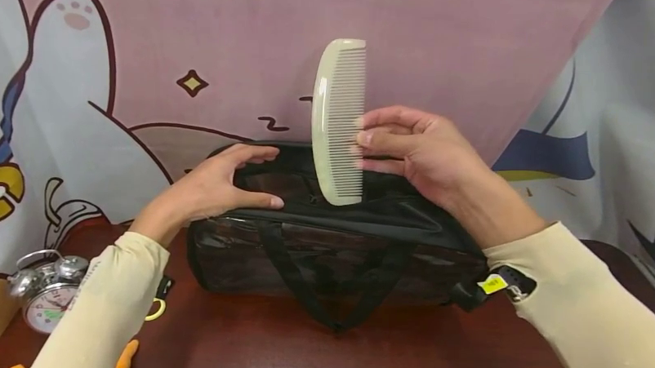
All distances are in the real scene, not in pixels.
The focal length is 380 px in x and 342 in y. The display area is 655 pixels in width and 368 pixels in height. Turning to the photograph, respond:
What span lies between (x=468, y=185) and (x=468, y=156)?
29mm

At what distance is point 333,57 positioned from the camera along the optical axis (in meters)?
0.424

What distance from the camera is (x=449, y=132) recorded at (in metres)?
0.408

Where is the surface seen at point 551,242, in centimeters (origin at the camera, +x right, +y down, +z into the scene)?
(18.3, 5.5, 35.8)

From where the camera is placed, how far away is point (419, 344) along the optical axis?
563 millimetres

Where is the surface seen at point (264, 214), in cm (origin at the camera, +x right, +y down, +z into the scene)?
(-7.0, 3.7, 42.0)

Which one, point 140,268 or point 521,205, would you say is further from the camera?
point 521,205

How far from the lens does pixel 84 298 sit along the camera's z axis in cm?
30.9

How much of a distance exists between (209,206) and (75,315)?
169mm

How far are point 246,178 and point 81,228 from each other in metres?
0.420

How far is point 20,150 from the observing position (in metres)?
0.490

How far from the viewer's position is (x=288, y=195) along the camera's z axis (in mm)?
578

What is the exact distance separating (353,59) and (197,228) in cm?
27.2

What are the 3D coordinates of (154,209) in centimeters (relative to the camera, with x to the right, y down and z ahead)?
(-17.6, 2.8, 37.1)

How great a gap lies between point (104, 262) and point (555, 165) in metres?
0.605

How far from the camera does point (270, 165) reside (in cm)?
58.0

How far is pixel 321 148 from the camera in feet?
1.430

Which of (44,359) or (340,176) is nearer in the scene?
(44,359)

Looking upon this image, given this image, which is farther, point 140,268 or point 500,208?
point 500,208

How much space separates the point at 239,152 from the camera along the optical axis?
1.485 ft

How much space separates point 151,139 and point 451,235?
1.422 ft
